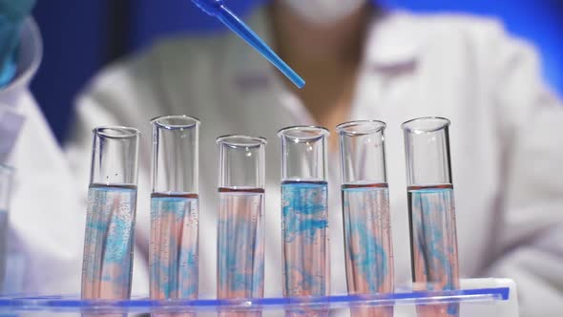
- Would you mind estimating how wide the test tube at column 174, row 207 is (millimetres)?
= 17
- How much length does the glass test tube rim at column 419, row 130 have (millimetres)?
= 18
